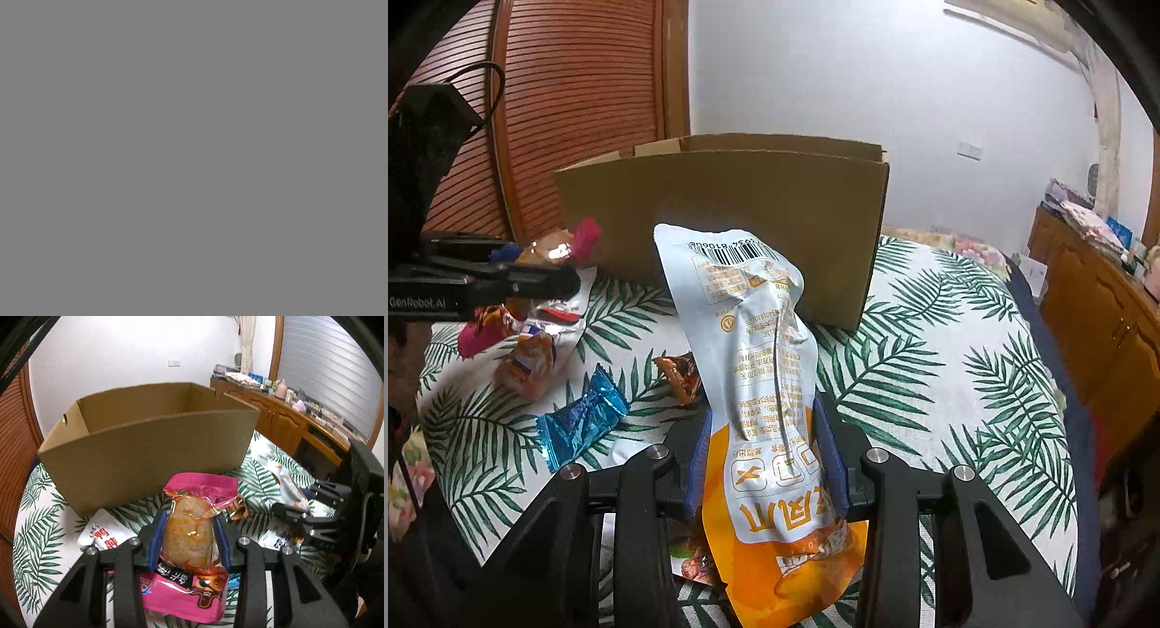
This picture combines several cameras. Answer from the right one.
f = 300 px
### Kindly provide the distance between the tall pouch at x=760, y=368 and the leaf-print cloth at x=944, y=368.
0.159 metres.

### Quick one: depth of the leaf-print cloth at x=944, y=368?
0.186 metres.

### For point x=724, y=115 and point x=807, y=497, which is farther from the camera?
Point x=724, y=115.

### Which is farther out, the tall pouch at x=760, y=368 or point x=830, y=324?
Point x=830, y=324.

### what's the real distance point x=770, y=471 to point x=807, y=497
0.015 metres.

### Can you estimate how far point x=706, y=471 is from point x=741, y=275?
0.074 metres.

